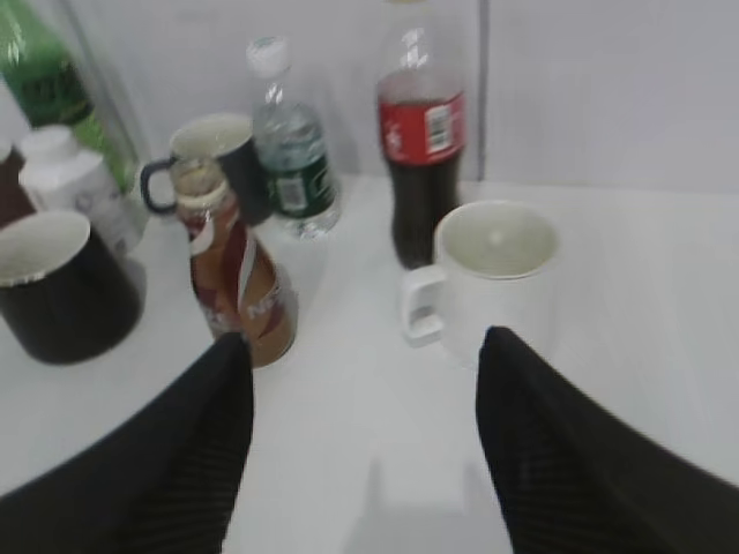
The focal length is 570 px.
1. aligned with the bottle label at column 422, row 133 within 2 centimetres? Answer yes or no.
No.
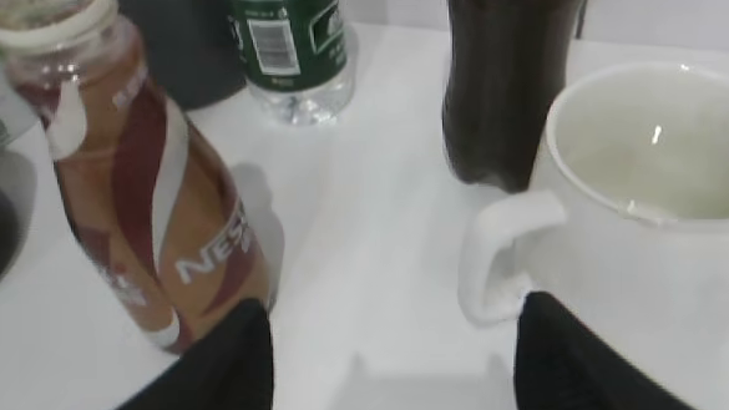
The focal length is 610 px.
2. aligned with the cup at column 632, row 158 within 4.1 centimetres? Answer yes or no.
No.
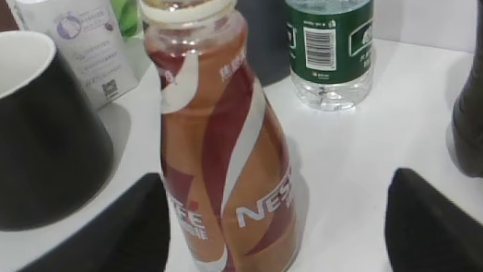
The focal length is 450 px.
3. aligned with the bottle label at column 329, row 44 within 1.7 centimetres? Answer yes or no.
No.
